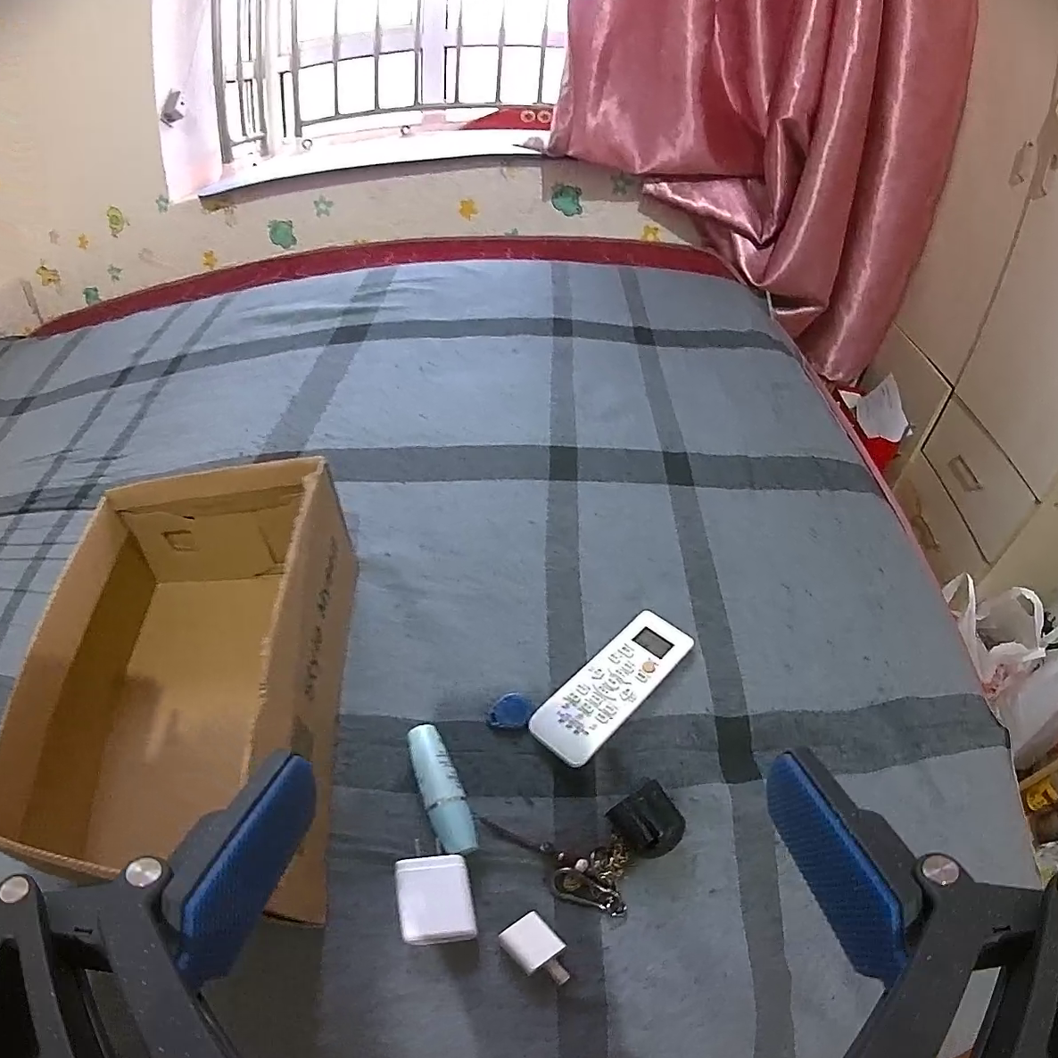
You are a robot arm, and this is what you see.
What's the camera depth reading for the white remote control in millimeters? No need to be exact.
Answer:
376
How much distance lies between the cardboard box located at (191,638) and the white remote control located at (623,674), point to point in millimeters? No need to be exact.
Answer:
354
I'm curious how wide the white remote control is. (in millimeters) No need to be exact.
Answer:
46
